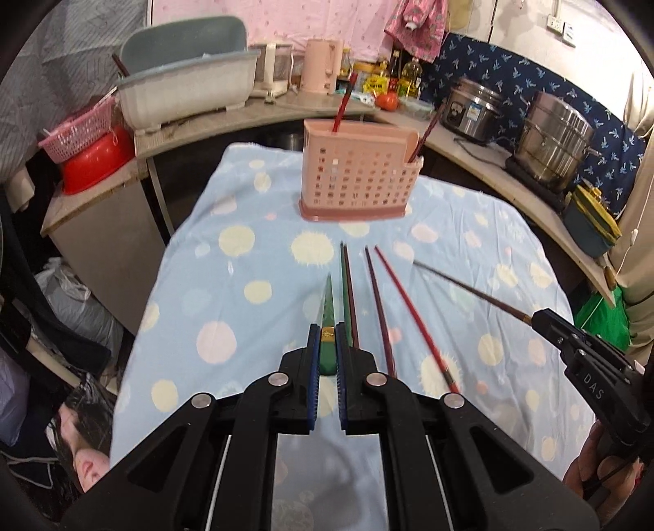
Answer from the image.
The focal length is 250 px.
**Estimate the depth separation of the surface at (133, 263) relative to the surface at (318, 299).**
30.2cm

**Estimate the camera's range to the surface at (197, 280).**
28.6cm

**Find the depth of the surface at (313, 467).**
17.1cm

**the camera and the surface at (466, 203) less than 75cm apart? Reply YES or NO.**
YES

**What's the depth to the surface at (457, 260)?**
37.1cm

